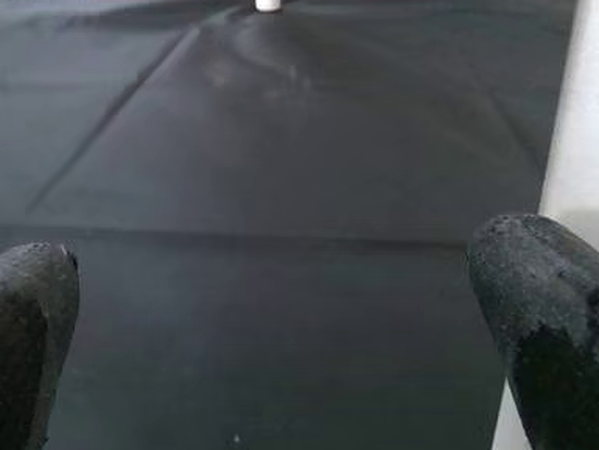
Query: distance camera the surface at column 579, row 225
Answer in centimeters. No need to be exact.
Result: 13 centimeters
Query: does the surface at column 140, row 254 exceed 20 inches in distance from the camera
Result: No
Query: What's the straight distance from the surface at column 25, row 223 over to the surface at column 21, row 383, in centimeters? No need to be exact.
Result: 25 centimeters
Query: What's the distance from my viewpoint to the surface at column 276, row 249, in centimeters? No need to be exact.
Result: 28 centimeters
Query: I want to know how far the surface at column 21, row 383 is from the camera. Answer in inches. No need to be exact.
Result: 3 inches
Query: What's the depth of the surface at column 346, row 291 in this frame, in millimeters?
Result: 256 millimeters
